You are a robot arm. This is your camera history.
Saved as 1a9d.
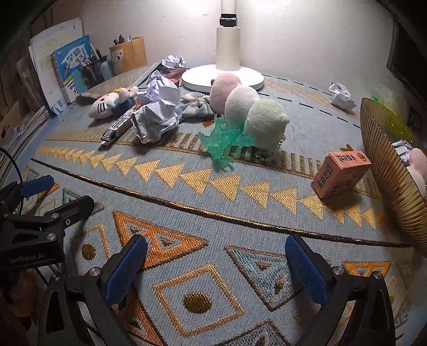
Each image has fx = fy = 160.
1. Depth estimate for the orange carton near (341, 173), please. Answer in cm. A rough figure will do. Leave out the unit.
10
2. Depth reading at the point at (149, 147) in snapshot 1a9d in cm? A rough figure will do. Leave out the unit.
17
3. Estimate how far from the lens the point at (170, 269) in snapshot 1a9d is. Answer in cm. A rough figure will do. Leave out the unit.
10
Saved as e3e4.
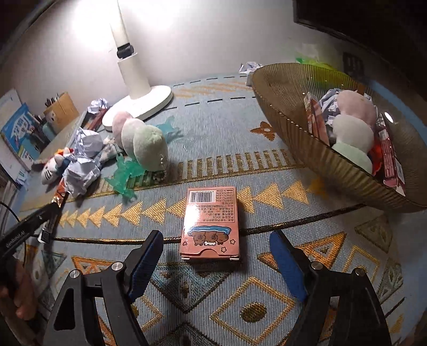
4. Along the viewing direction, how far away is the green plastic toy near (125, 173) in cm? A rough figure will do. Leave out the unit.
16
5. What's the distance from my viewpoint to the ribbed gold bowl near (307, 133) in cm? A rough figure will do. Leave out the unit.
8
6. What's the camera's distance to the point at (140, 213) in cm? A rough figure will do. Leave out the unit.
15
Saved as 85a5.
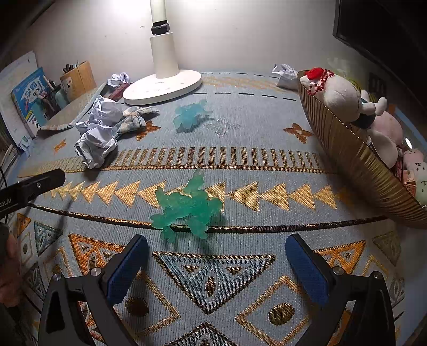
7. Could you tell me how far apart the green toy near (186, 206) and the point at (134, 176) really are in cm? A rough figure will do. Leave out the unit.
7
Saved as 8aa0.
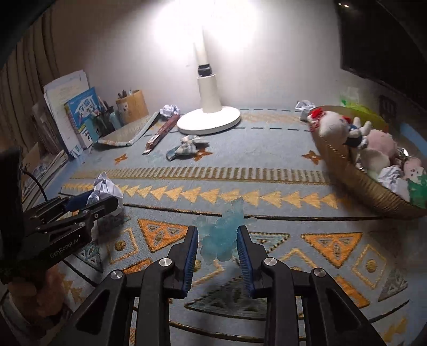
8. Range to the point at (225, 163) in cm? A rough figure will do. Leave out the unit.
26
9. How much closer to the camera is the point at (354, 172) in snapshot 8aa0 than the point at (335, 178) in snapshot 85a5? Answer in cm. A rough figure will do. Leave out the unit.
3
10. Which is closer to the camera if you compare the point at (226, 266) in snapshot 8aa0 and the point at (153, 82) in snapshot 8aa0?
point at (226, 266) in snapshot 8aa0
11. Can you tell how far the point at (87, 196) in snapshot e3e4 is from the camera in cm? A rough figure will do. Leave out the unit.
17
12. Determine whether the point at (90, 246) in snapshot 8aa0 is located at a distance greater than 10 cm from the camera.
yes
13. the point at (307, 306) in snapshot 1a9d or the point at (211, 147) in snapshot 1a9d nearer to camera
point at (307, 306) in snapshot 1a9d
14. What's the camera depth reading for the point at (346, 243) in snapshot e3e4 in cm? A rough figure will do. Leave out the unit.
11
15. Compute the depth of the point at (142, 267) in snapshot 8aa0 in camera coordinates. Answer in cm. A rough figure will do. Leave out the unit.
15
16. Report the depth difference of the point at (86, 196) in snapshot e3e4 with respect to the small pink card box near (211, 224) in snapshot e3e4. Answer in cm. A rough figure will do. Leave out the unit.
6
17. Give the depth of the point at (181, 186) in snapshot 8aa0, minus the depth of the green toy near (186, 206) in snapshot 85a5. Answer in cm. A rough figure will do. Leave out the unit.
12
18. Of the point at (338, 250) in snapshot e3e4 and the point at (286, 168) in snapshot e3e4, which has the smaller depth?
point at (338, 250) in snapshot e3e4
